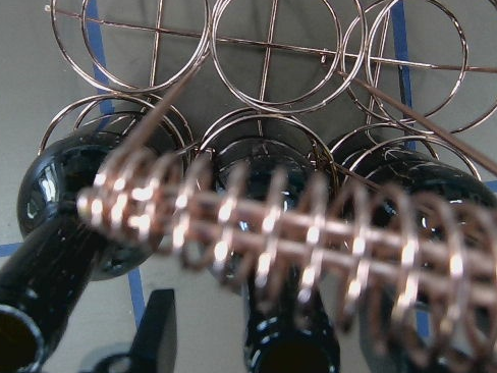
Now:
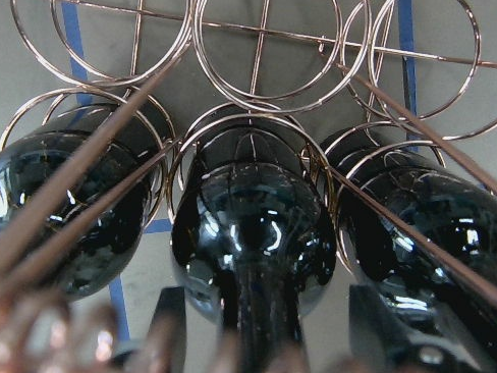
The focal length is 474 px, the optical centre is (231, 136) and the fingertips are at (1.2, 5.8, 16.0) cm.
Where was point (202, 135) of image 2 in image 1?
[219, 135]
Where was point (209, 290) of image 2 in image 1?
[232, 261]
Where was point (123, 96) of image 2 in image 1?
[148, 102]
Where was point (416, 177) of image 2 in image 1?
[411, 166]
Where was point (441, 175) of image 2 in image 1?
[434, 164]
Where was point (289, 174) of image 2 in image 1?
[300, 163]
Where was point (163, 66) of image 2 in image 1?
[185, 73]
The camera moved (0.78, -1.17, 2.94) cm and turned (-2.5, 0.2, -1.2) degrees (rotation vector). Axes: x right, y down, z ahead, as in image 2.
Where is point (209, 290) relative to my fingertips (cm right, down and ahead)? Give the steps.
Match in image 1: (232, 261)
Lens distortion: small
Corrected for the turn = (232, 261) rotated by (2.5, -0.2, 1.2) degrees = (228, 239)
Shift in y = 239 - 290 = -51 px
Pixels from centre = 239 - 136 = 103 px
Depth = (focal length * move down - pixels from centre * move ahead) / shift = (474 * (-1.17) - 103 * 2.94) / (-51) = (-554.58 - 302.82) / (-51) = -857.4 / (-51) = 16.8 cm
Right of the camera = (x - centre x) * depth / focal length = (209 - 231) * 16.8 / 474 = -0.8 cm
Down from the camera = (y - centre y) * depth / focal length = (290 - 136) * 16.8 / 474 = 5.5 cm
From the fingertips = (right, down, depth) - fingertips = (-0.8, 5.5, 16.8) - (1.2, 5.8, 16.0) = (-2.0, -0.3, 0.8) cm
Between the fingers? maybe
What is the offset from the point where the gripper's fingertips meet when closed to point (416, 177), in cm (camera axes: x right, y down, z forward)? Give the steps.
Match in image 1: (411, 166)
Lens distortion: small
Corrected for the turn = (411, 166) rotated by (2.5, -0.2, 1.2) degrees = (408, 149)
Shift in y = 149 - 177 = -28 px
Pixels from centre = 149 - 136 = 13 px
Depth = (focal length * move down - pixels from centre * move ahead) / shift = (474 * (-1.17) - 13 * 2.94) / (-28) = (-554.58 - 38.22) / (-28) = -592.8 / (-28) = 21.2 cm
Right of the camera = (x - centre x) * depth / focal length = (416 - 231) * 21.2 / 474 = 8.3 cm
Down from the camera = (y - centre y) * depth / focal length = (177 - 136) * 21.2 / 474 = 1.8 cm
From the fingertips = (right, down, depth) - fingertips = (8.3, 1.8, 21.2) - (1.2, 5.8, 16.0) = (7.1, -4.0, 5.2) cm
Between the fingers? no
